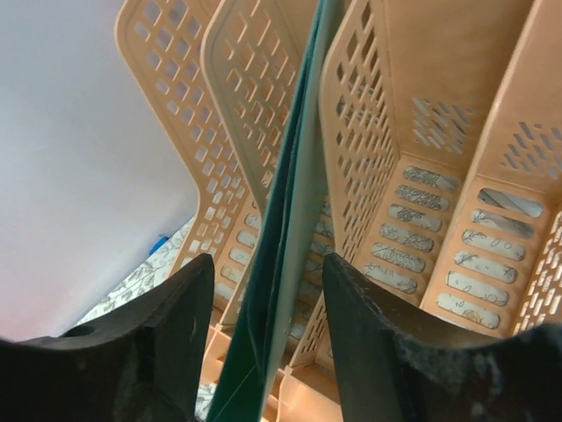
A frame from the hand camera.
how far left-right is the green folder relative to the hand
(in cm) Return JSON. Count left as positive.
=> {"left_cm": -0.3}
